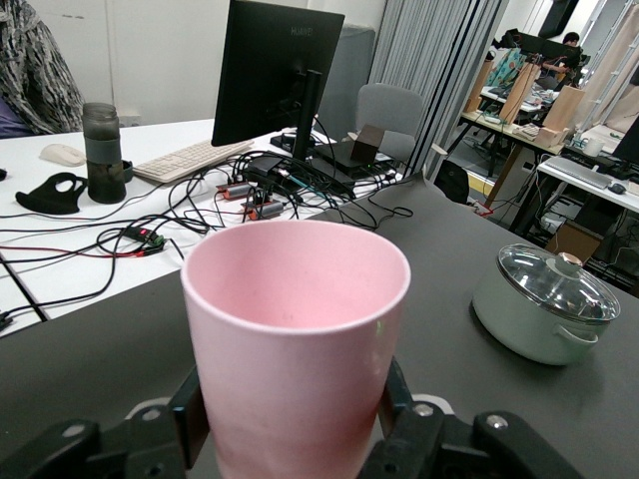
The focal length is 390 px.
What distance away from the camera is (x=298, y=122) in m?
1.170

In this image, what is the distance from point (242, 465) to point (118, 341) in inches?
21.94

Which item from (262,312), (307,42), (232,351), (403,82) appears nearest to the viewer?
(232,351)

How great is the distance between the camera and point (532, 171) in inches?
97.13

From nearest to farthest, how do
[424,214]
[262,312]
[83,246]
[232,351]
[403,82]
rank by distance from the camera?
[232,351]
[262,312]
[83,246]
[424,214]
[403,82]

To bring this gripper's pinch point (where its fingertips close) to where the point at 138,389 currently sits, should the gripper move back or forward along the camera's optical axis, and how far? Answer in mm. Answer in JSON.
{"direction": "forward", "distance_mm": 374}

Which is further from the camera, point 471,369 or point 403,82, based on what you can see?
point 403,82

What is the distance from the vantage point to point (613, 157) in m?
2.113

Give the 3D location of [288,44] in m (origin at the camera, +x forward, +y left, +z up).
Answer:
(0.949, 0.085, 0.492)

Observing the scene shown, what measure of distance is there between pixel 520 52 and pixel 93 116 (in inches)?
101.42

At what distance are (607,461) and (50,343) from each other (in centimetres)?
88.2

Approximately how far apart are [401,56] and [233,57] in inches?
71.75

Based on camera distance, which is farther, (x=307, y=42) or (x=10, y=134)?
(x=10, y=134)

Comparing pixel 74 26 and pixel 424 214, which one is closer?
pixel 424 214

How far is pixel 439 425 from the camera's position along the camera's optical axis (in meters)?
0.107

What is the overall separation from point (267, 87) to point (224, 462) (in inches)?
37.71

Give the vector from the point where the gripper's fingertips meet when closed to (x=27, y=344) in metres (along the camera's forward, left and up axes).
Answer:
(0.391, 0.417, -0.084)

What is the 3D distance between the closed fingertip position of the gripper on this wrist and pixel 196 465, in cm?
40.6

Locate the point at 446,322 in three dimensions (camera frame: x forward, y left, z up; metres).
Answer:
(0.804, -0.258, -0.165)

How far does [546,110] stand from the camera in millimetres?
2405

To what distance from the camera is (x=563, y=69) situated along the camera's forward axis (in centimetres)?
231.3

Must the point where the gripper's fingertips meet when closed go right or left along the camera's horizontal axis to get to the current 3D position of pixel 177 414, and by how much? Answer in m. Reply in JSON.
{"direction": "left", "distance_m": 0.035}

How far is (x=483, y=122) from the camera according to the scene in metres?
2.466

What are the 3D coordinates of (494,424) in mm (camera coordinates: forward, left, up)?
(104, -46, -49)

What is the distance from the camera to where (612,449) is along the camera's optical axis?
2.092 ft

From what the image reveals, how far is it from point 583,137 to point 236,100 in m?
2.315

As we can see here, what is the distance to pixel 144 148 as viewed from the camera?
114.3 cm
